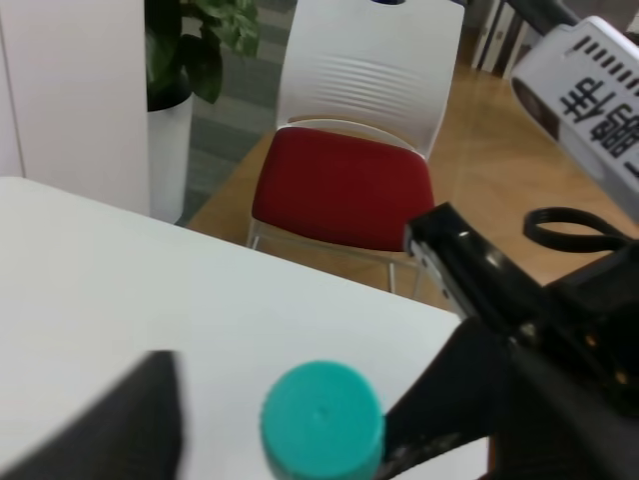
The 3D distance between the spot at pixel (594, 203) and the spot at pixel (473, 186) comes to 0.475 m.
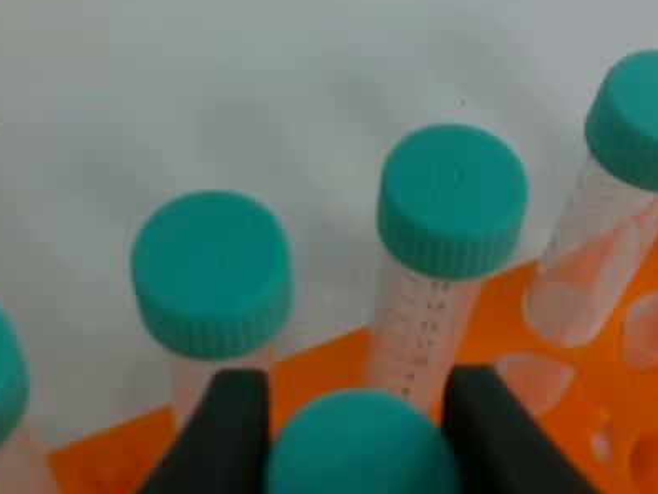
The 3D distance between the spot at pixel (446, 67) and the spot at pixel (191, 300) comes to 0.190 m.
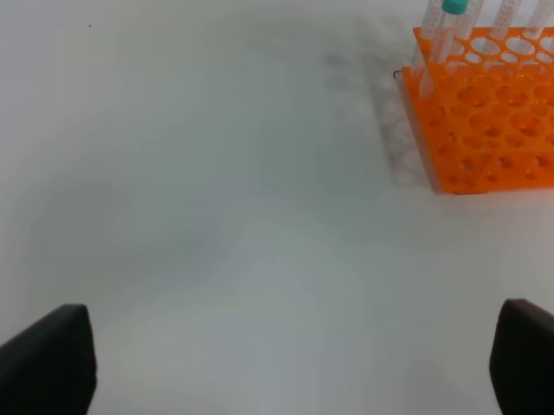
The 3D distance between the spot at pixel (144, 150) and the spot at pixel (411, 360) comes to 0.291 m.
